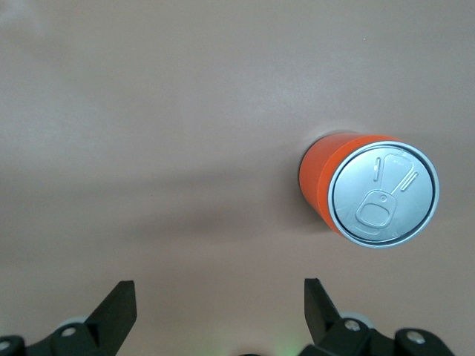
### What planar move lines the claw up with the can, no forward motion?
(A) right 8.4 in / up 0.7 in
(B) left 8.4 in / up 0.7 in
(A)

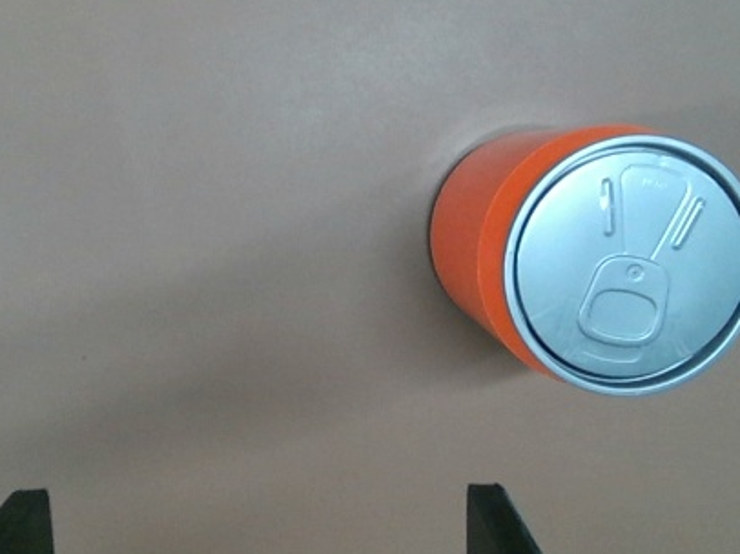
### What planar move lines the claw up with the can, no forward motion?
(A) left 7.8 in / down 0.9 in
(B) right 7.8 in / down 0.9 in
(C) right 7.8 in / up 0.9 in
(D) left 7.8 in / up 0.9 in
(C)

